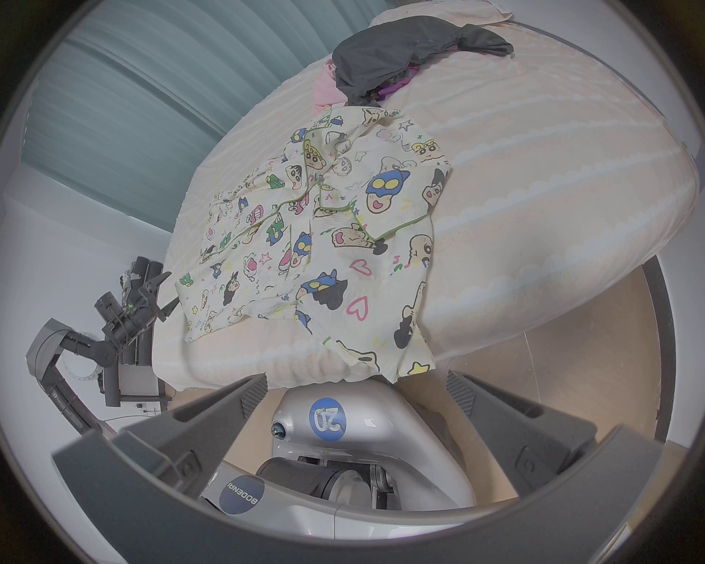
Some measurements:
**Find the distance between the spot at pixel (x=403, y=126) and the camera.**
0.23 m

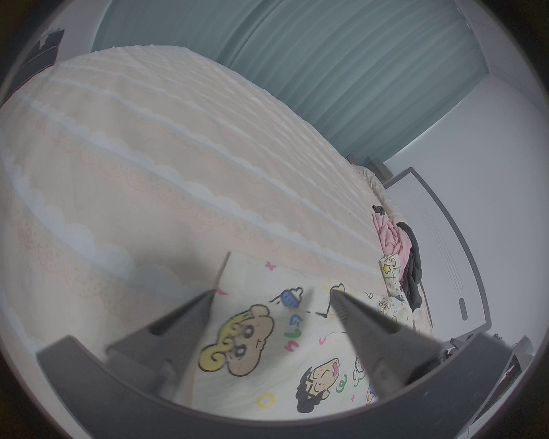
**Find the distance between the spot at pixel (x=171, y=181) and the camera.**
0.11 m

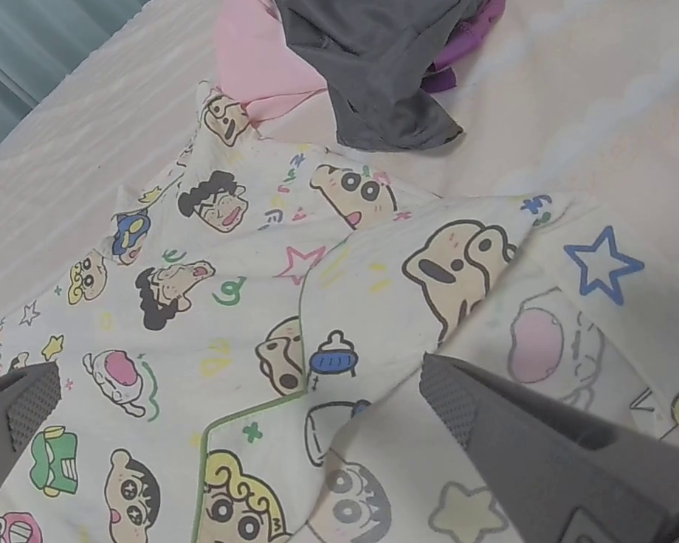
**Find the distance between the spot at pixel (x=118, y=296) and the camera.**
0.23 m

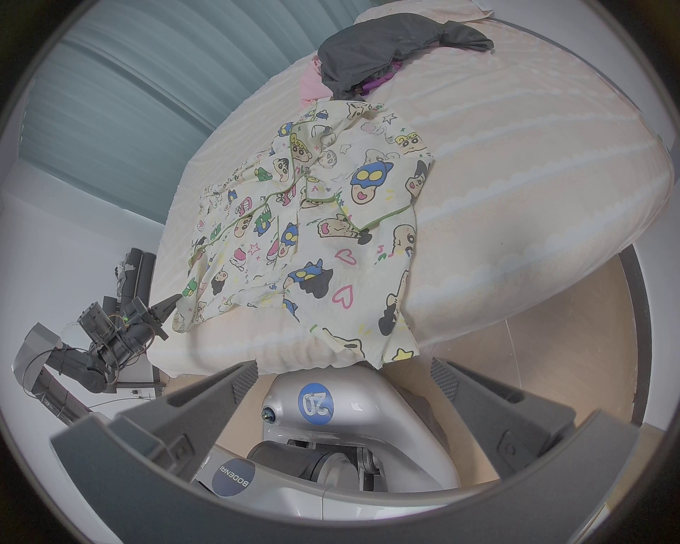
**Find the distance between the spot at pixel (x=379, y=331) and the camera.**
0.16 m

